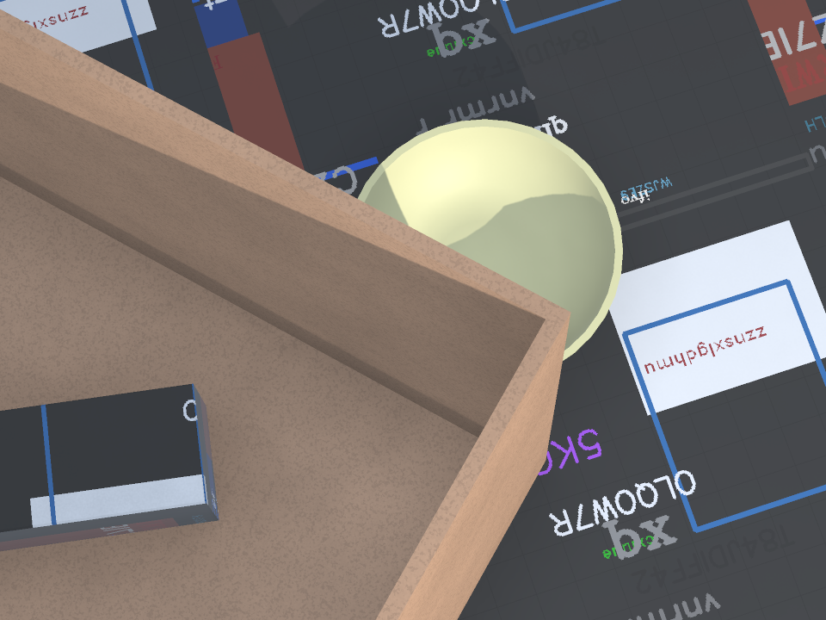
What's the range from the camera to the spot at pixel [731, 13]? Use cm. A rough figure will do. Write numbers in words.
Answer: eighty-five centimetres
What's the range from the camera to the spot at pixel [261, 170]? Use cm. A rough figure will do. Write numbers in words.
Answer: sixty-one centimetres
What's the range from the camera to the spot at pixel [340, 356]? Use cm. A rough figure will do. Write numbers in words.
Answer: eighty centimetres
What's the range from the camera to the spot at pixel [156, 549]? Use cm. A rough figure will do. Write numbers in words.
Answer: eighty centimetres
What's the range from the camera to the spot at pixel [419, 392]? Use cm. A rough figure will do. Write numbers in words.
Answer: seventy-eight centimetres
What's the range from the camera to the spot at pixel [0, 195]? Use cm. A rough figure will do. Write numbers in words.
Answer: eighty-four centimetres
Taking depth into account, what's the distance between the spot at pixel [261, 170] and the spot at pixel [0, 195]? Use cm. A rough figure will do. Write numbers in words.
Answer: twenty-six centimetres
